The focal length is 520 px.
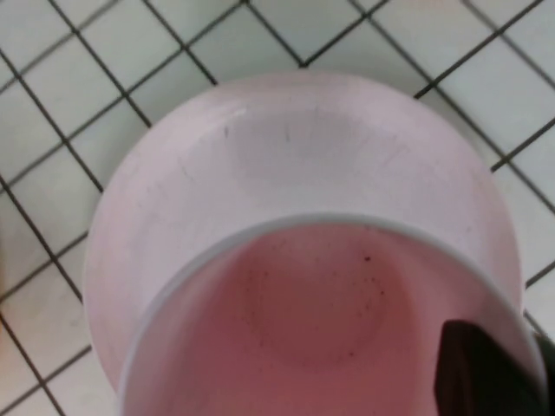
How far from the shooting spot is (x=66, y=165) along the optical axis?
321 millimetres

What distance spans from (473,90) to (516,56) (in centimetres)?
2.8

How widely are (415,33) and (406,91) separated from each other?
3.3 cm

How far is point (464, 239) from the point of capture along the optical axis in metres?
0.263

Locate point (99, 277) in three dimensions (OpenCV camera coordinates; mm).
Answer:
(-96, 36, 294)

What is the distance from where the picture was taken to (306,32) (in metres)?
0.301

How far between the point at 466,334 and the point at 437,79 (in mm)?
212

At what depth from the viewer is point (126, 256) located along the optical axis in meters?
0.294

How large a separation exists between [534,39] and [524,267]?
0.398 feet

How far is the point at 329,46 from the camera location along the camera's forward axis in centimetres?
29.8

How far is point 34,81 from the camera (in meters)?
0.330

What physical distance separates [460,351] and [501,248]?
179 millimetres

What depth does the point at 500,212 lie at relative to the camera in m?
0.262

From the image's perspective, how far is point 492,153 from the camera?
0.277 meters

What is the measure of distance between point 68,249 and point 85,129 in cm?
7.4

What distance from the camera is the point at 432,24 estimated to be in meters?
0.290

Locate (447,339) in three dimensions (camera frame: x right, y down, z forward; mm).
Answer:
(37, 26, 110)

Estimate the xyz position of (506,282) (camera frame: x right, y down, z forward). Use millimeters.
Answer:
(115, 33, 259)
